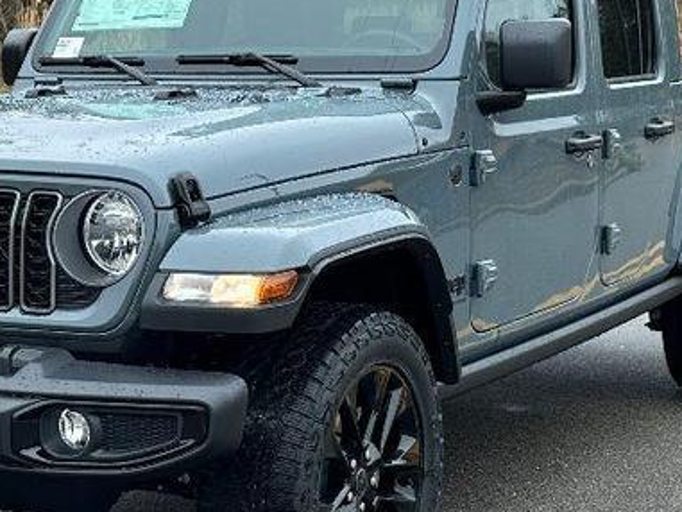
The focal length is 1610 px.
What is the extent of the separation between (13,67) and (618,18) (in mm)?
2184

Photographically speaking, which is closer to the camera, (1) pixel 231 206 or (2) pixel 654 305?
(1) pixel 231 206

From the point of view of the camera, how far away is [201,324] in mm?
3556

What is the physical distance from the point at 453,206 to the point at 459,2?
2.18 ft

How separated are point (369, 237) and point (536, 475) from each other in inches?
80.8

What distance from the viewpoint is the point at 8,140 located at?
3.97 m

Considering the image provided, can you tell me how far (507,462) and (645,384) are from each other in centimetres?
153

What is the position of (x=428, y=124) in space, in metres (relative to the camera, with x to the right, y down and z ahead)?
(0.25, -0.37, 4.62)

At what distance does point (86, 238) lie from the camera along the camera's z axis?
370cm

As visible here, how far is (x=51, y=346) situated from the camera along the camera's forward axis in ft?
12.1

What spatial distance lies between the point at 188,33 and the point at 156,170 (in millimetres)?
1462

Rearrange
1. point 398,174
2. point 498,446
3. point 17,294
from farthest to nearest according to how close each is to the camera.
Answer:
point 498,446 > point 398,174 > point 17,294

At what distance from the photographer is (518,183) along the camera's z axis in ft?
16.5

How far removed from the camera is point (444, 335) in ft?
14.5

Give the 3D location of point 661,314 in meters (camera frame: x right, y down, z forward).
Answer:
(1.31, 0.24, 6.79)

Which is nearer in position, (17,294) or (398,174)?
(17,294)

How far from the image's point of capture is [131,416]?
3481 mm

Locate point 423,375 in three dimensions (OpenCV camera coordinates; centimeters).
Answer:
(21, 31, 421)

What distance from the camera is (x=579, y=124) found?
543 centimetres

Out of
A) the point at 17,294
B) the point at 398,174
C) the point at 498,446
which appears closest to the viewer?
the point at 17,294

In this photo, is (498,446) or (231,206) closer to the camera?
(231,206)

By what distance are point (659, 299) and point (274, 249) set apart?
9.39 ft

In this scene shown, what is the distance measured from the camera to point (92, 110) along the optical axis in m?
4.42
